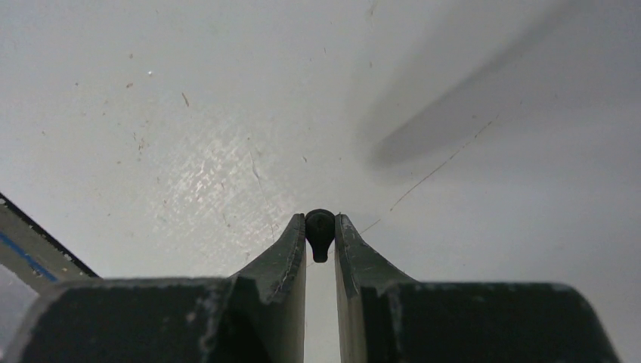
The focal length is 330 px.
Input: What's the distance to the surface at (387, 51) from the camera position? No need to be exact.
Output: ~131 millimetres
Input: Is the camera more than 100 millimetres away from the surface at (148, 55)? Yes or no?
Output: yes
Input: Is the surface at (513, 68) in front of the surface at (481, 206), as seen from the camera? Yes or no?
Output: yes
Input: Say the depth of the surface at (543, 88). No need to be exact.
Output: ~120 millimetres
